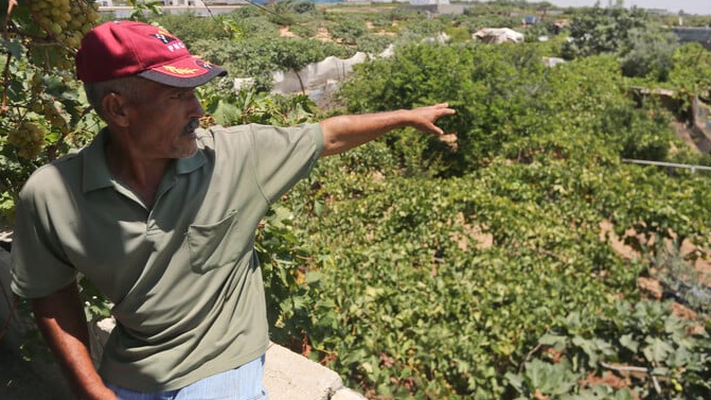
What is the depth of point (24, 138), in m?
1.619
